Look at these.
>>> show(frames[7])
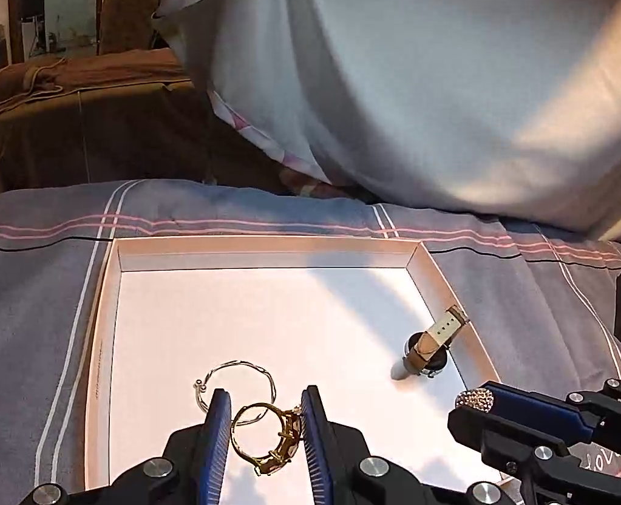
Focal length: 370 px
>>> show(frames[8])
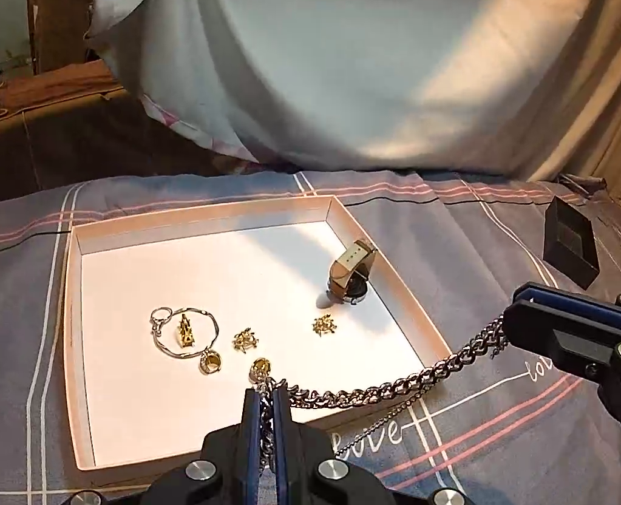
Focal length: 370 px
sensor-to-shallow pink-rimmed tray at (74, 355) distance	23 centimetres
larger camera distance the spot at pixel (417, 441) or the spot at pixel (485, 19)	the spot at pixel (485, 19)
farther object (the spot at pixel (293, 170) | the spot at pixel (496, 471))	the spot at pixel (293, 170)
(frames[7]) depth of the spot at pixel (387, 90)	42 centimetres
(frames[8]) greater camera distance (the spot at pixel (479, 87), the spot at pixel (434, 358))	the spot at pixel (479, 87)
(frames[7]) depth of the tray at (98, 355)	21 centimetres
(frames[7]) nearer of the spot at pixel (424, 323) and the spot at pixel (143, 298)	the spot at pixel (143, 298)
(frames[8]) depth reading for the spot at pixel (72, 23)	180 centimetres
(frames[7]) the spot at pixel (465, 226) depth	47 centimetres
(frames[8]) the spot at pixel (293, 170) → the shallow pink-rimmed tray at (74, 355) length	48 centimetres
